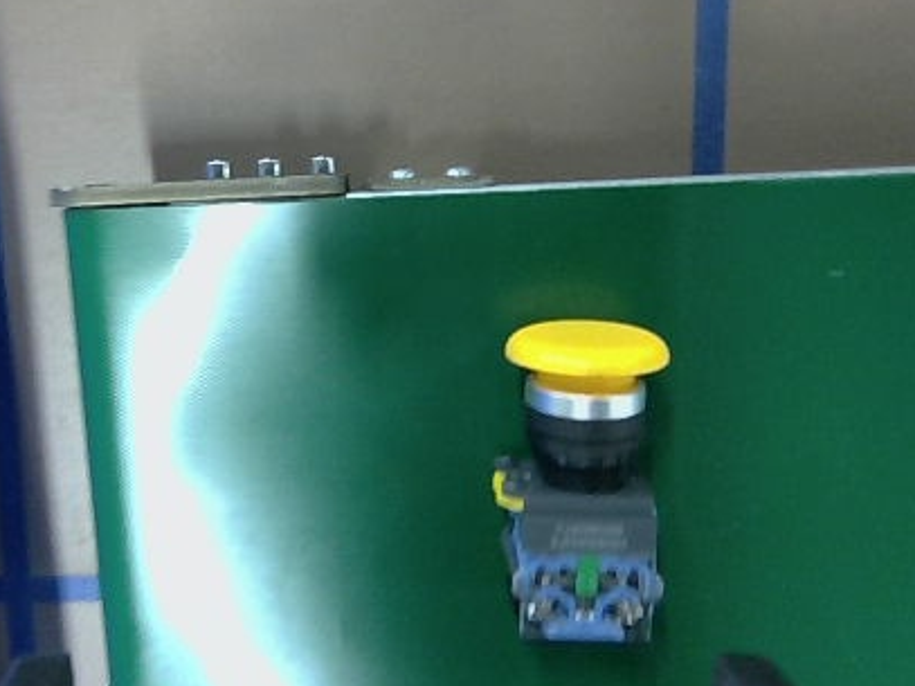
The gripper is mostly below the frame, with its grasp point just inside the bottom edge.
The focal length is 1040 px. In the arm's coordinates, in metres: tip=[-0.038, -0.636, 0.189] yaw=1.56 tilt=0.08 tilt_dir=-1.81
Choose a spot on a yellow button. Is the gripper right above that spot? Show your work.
Yellow button: at (572, 354)
Where the gripper would land: (407, 465)
Offset right in the image ≈ 0.043 m
Offset up in the image ≈ 0.032 m
Image right, in the arm's axes = (cos(yaw), sin(yaw)) = (cos(1.56), sin(1.56)) = (0.011, 1.000)
Image up, in the arm's axes = (-sin(yaw), cos(yaw)) = (-1.000, 0.011)
Move = offset right · image right + offset up · image up = 0.043 · (0.011, 1.000) + 0.032 · (-1.000, 0.011) = (-0.032, 0.043) m
Target = tip + move = (-0.038, -0.636) + (-0.032, 0.043) = (-0.070, -0.593) m
Distance to move = √((-0.032)² + 0.043²) = 0.054 m
Lined up (within 0.02 m)? 0.054 ≥ 0.02, so no
